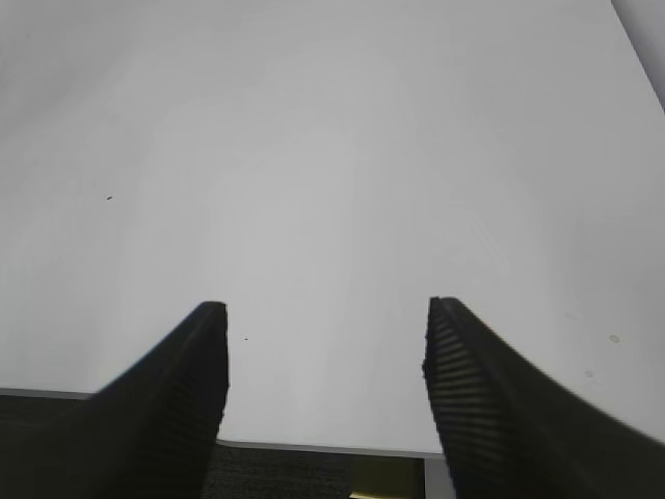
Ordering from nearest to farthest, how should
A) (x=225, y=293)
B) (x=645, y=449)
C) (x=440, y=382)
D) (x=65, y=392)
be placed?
(x=645, y=449), (x=440, y=382), (x=65, y=392), (x=225, y=293)

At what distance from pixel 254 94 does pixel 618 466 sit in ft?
1.648

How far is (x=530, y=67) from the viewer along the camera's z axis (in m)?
0.555

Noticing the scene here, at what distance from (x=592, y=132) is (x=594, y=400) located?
269 mm

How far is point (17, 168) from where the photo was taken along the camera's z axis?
0.443 meters

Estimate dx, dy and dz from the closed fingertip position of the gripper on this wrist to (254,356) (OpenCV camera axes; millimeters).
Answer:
(-56, 63, 237)

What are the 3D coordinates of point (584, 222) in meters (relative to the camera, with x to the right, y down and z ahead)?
(0.211, -0.006, 0.433)

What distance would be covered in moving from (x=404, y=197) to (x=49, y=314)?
0.950ft

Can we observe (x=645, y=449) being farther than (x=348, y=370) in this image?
No

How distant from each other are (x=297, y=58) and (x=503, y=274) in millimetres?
320

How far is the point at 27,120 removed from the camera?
47.8 cm

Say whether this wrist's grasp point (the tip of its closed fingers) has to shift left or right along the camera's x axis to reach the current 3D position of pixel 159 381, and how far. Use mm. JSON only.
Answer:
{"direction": "left", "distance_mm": 27}

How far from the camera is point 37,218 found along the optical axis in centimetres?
41.3

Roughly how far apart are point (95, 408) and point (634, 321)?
1.319 ft

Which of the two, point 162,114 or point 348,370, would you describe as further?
point 162,114

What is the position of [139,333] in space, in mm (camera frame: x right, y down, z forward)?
(-138, 73, 362)

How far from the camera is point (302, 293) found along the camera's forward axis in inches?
15.28

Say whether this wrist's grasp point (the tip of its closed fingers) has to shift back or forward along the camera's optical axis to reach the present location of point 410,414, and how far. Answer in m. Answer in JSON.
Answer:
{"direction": "forward", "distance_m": 0.219}

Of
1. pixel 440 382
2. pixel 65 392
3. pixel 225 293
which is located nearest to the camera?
pixel 440 382

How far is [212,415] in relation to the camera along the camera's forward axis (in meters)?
0.105

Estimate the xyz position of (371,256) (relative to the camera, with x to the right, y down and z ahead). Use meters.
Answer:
(0.029, 0.021, 0.409)

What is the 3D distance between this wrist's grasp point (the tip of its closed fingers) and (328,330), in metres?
0.255

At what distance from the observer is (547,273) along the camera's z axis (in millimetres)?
404

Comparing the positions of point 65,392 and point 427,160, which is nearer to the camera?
point 65,392

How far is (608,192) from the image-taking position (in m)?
0.455

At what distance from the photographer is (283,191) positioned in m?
0.446

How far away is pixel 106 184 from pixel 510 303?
1.135 ft
